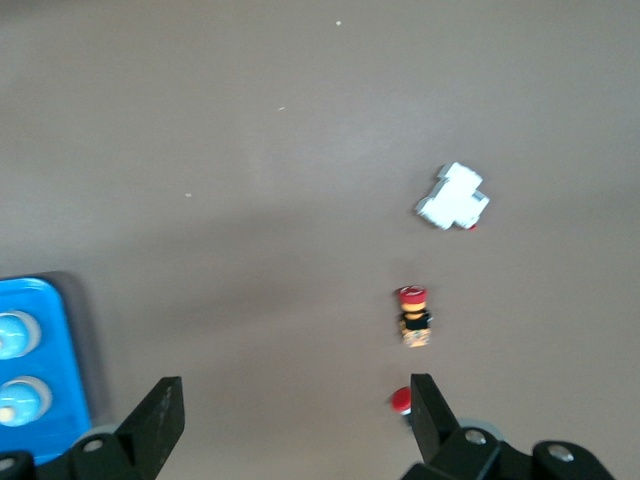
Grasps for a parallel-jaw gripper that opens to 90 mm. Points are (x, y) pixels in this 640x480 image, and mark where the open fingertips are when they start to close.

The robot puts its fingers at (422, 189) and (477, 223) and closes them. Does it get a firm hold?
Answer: Yes

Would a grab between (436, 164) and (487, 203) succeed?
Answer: Yes

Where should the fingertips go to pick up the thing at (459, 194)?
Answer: [[453, 228], [455, 160]]

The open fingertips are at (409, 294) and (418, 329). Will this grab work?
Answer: No

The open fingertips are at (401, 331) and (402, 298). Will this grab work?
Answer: No

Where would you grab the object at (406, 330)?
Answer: [[393, 315], [434, 312]]

